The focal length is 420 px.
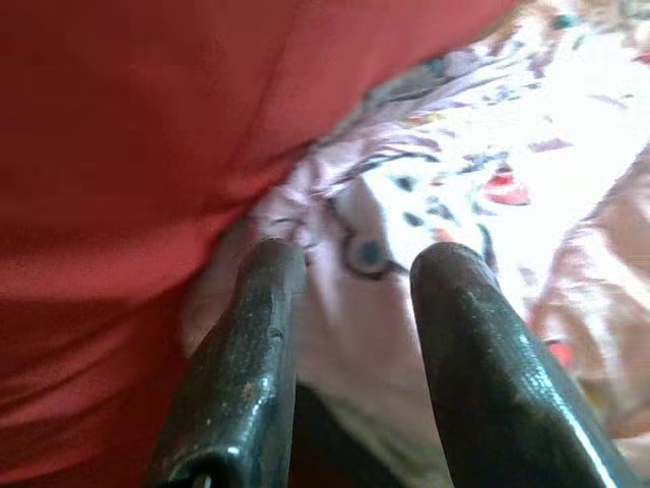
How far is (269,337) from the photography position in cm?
6.3

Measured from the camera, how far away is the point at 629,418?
0.895 ft

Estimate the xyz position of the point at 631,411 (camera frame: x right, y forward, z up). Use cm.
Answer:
(20.5, 27.3, -11.2)

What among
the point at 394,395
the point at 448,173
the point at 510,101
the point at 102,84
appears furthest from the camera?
the point at 510,101

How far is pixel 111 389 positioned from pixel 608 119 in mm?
736

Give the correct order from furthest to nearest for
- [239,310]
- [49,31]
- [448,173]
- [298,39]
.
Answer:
1. [448,173]
2. [298,39]
3. [49,31]
4. [239,310]

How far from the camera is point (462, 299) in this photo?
0.07 metres

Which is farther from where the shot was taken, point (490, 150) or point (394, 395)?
point (490, 150)

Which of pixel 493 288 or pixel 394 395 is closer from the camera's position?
pixel 493 288

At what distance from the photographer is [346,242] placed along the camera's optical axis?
391 mm

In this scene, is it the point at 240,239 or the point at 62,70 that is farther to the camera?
the point at 240,239

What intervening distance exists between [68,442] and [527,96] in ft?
2.41

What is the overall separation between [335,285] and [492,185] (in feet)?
0.73

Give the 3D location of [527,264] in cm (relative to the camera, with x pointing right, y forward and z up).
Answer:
(18.8, 38.1, -1.8)

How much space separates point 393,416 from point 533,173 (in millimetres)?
329

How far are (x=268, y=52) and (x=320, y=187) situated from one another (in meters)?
0.24

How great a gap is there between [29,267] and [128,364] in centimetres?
24.7

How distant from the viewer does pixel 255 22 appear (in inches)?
7.77

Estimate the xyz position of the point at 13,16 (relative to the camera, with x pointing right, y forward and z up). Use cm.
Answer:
(-10.0, 13.1, 7.3)

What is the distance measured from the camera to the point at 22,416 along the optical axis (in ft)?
1.19

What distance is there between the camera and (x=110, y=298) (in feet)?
1.05

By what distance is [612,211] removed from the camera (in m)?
0.38

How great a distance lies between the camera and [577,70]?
68.7 cm
